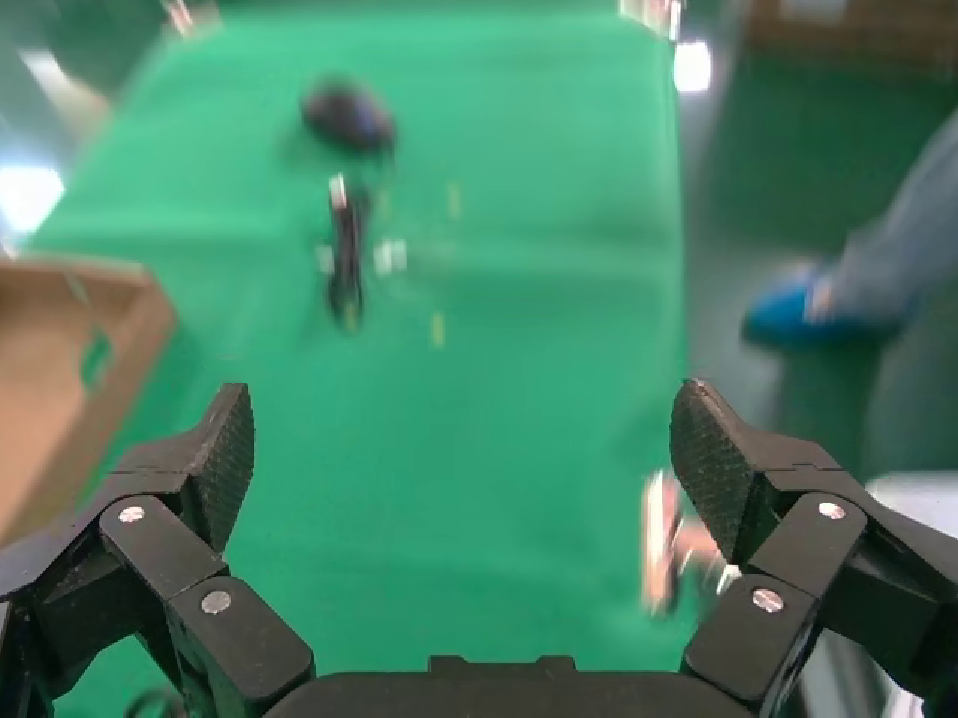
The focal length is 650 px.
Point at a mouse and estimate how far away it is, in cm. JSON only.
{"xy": [349, 117], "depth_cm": 60.3}
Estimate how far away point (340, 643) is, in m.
0.380
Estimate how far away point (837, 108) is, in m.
1.685
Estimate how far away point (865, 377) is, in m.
1.264
